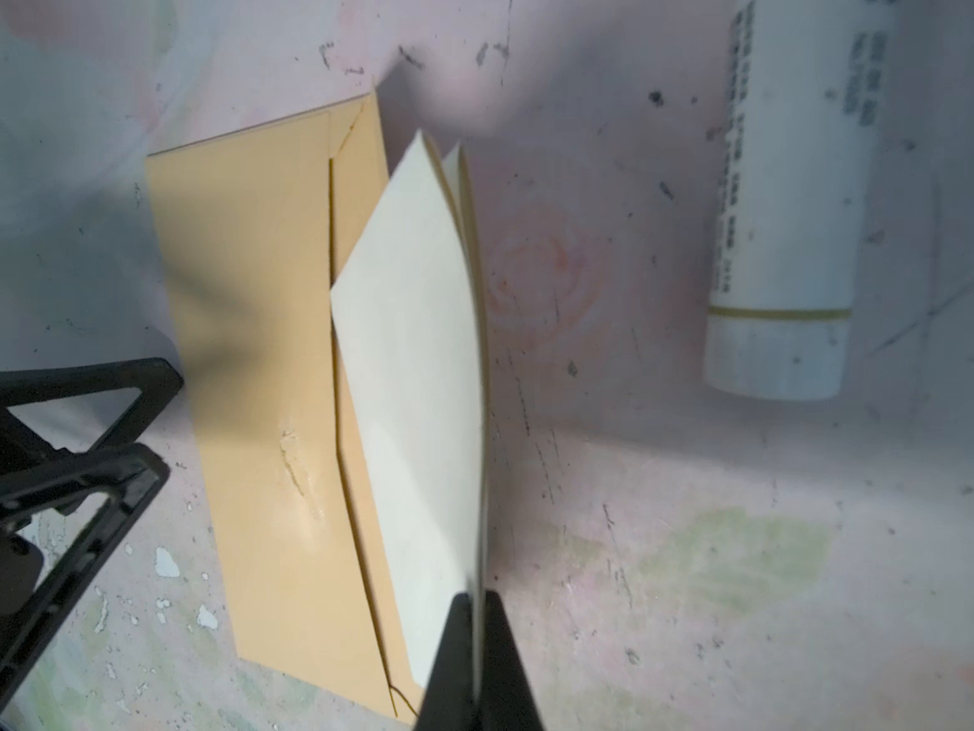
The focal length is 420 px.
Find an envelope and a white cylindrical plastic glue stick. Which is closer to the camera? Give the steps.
Envelope: at (266, 197), depth ≈ 15.3 cm
White cylindrical plastic glue stick: at (810, 27), depth ≈ 7.2 cm
Depths: 7.2 < 15.3
Closer: white cylindrical plastic glue stick
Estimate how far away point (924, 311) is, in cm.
9.2
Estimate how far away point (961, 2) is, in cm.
8.1
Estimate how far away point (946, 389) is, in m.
0.093
